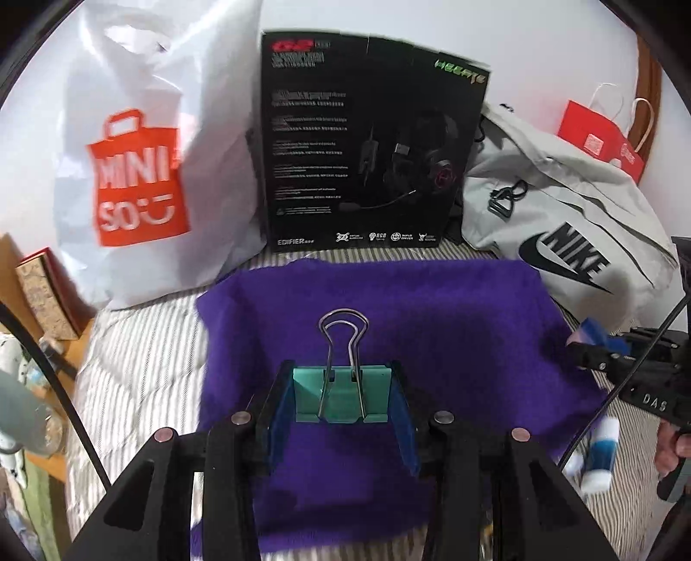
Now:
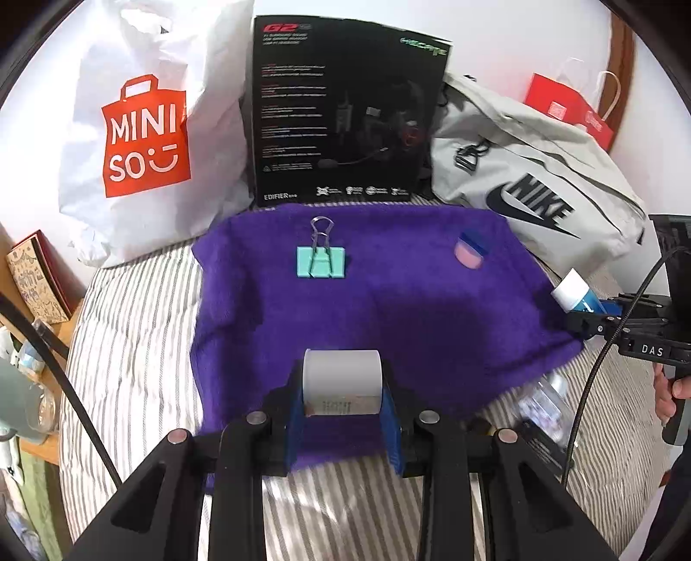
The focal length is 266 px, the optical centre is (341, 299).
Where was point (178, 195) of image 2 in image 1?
[178, 246]
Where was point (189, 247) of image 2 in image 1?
[195, 298]
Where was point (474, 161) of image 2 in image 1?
[509, 206]
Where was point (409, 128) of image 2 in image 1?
[441, 169]
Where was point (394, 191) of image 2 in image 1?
[421, 237]
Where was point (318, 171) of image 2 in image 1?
[338, 214]
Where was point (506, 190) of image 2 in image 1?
[542, 241]
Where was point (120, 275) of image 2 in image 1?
[124, 319]
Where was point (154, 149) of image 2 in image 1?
[146, 198]
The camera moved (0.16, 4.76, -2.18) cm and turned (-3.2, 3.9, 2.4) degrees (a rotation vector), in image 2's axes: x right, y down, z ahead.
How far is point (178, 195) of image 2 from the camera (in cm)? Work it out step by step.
Match in image 1: (178, 246)
Lens distortion: too large to triangulate
Estimated depth ≈ 19.2 cm
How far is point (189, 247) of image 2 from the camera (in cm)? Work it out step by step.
Match in image 1: (195, 298)
Lens distortion: too large to triangulate
Estimated depth ≈ 25.2 cm
